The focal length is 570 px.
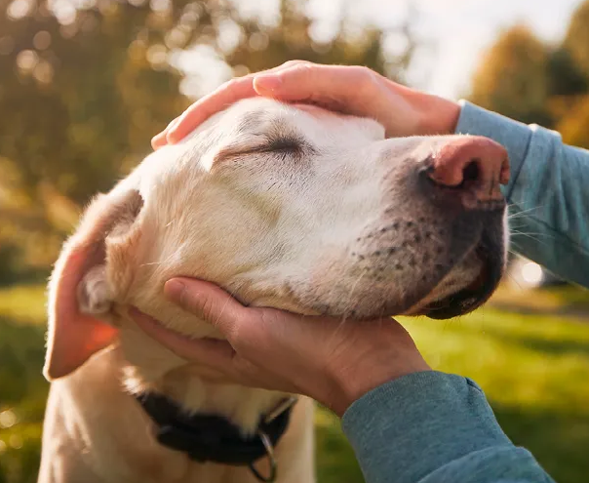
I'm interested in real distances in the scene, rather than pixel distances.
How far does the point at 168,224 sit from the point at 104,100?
434 cm

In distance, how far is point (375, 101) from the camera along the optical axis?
7.92 feet

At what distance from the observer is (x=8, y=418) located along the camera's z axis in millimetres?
4625

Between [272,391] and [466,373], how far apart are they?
15.2 feet

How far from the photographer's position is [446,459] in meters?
1.34

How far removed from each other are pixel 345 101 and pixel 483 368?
5162 mm

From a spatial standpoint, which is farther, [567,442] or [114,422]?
[567,442]

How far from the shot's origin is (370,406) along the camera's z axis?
150 cm

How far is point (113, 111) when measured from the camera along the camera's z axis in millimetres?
6054

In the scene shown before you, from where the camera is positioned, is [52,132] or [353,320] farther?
[52,132]

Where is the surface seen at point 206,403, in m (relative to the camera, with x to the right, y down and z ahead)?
(-0.36, 0.66, 2.31)

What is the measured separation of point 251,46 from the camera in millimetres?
6823

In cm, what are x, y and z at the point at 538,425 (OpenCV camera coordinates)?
(224, 169, 520)

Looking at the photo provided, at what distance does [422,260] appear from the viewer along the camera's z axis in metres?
1.55

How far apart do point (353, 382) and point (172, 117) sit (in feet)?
15.9

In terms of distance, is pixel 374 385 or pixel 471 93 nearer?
pixel 374 385

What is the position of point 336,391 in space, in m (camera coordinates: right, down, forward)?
(0.12, 0.44, 1.66)

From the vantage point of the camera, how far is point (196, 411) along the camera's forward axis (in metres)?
2.29

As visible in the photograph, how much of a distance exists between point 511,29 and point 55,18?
11526 mm

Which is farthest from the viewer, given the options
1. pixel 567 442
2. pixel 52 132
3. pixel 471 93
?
pixel 471 93

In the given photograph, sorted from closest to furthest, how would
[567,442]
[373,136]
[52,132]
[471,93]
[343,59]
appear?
1. [373,136]
2. [567,442]
3. [52,132]
4. [343,59]
5. [471,93]

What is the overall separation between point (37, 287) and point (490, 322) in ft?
28.7

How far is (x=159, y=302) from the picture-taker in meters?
2.12
